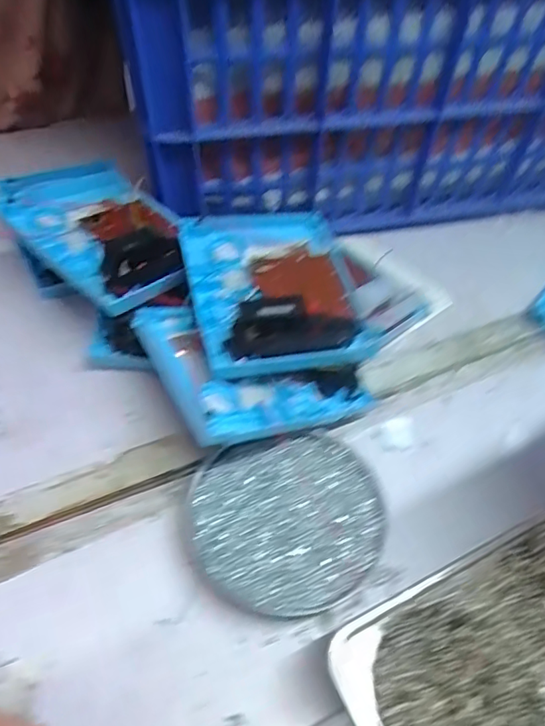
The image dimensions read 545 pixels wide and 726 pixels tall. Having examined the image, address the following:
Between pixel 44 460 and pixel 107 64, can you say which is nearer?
pixel 44 460

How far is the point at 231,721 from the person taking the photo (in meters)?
0.307

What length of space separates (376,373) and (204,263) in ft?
0.588

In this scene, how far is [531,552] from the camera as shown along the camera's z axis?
34.0 cm

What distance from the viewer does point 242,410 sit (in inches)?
14.82

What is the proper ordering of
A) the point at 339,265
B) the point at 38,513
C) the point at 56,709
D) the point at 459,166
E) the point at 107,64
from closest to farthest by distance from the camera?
the point at 56,709
the point at 38,513
the point at 339,265
the point at 459,166
the point at 107,64

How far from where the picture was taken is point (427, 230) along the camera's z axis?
62.9 centimetres

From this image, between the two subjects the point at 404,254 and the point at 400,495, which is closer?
the point at 400,495

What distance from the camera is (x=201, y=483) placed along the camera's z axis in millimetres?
381

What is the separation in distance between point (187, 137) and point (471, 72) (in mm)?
277

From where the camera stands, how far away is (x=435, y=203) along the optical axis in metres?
0.606

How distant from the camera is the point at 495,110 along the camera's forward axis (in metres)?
0.534

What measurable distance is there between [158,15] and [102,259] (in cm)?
19.7

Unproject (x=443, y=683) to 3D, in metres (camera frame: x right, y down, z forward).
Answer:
(0.094, 0.176, 0.290)

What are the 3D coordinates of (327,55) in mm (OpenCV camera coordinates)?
(47, -260, 447)

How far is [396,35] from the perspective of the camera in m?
0.456

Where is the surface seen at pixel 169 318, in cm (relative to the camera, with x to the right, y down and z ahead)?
(-8.2, -3.5, 41.8)

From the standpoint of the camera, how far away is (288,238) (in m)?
0.489

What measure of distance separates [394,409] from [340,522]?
12.5 cm

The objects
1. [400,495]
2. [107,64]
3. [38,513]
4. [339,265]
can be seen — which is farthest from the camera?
[107,64]

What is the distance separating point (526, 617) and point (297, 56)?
457mm

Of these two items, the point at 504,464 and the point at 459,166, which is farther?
the point at 459,166

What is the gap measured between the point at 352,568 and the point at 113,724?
0.169 metres
